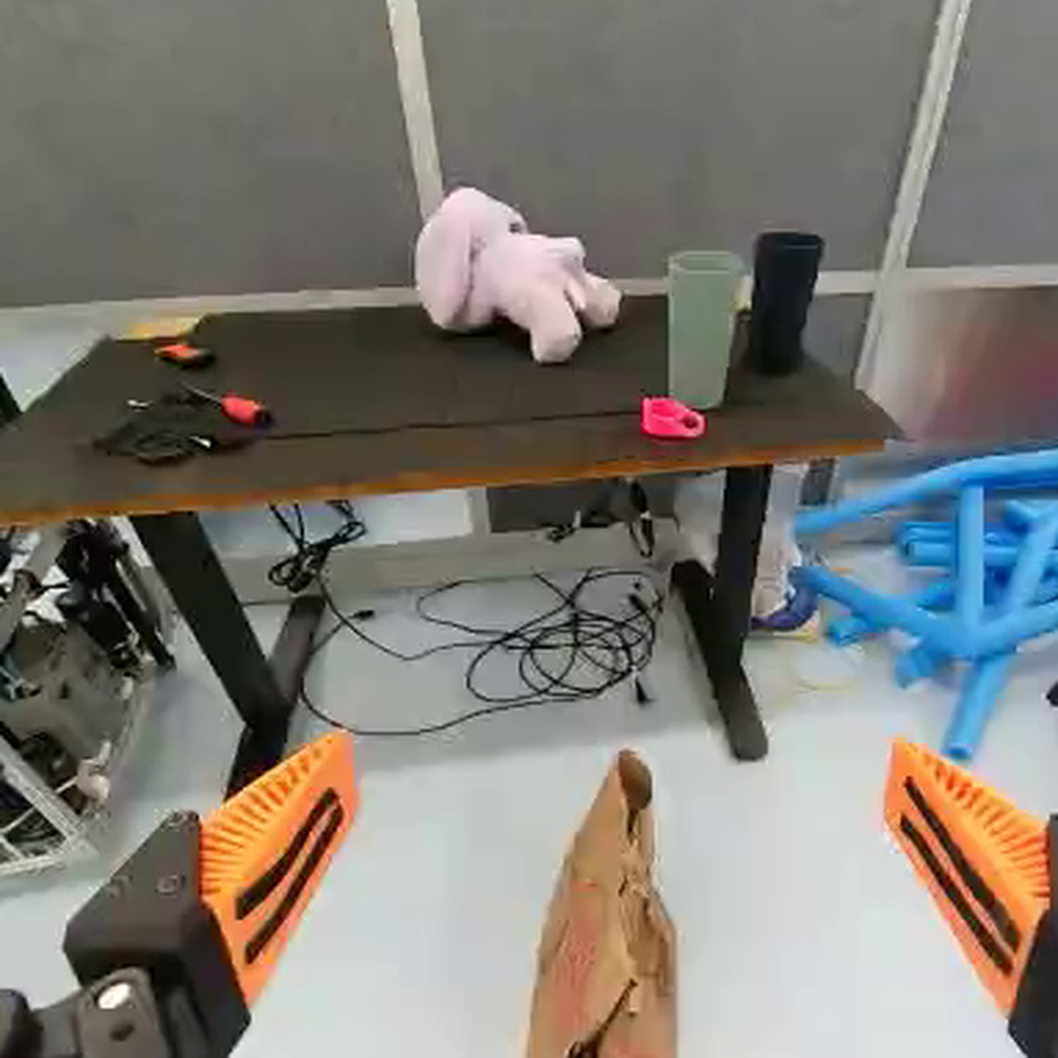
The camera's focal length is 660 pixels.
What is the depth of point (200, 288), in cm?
115.4
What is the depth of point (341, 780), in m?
0.167
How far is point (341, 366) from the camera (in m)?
0.962
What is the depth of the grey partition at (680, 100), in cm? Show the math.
Real size: about 80.3 cm
Opposite edges: (435, 100), (915, 100)
Size in the image = 915 - 435 = 480 px
Distance = focal length * real size / size in the image = 660 * 80.3 / 480 = 110.4 cm
